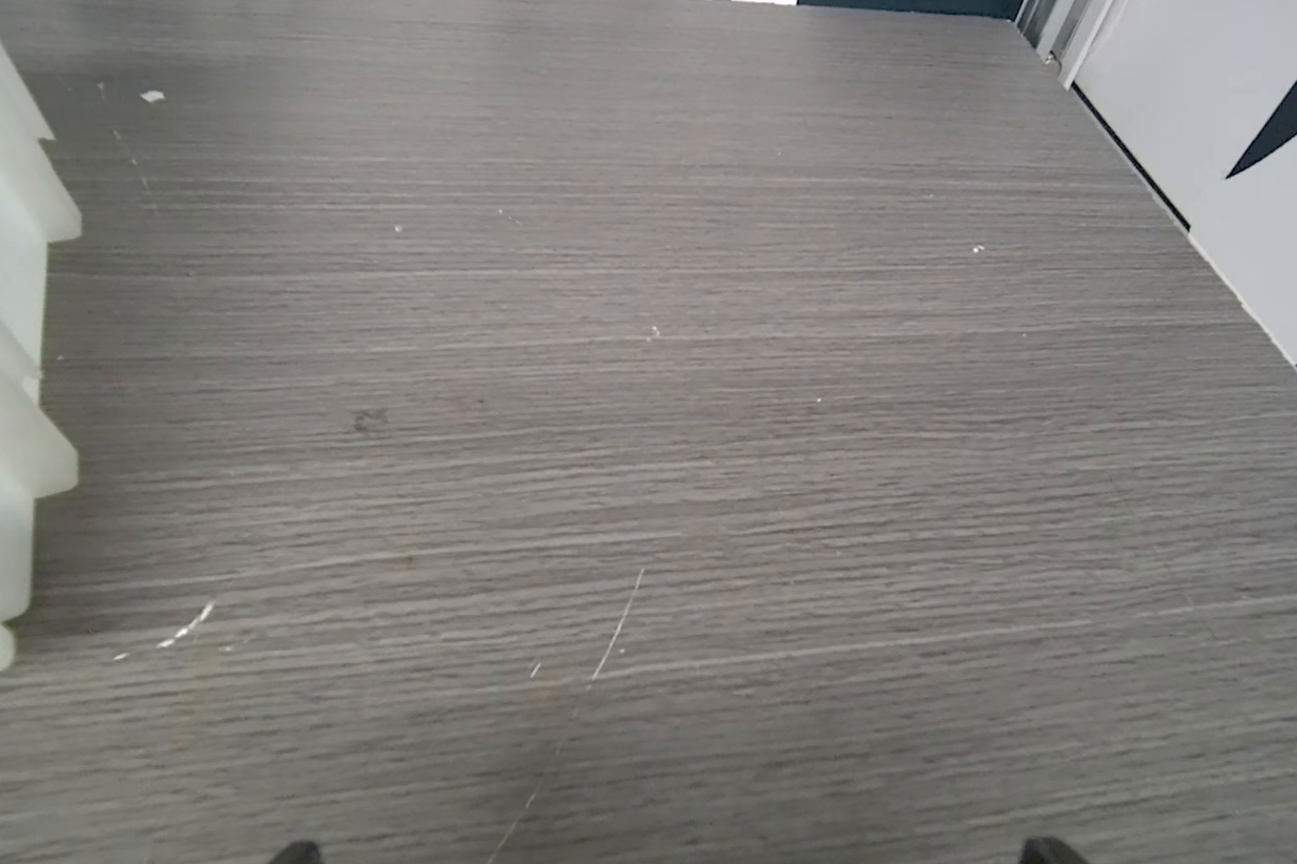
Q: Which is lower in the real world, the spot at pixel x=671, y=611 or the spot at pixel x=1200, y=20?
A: The spot at pixel x=671, y=611
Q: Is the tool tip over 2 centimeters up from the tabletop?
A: Yes
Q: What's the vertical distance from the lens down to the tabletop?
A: 15.1 centimeters
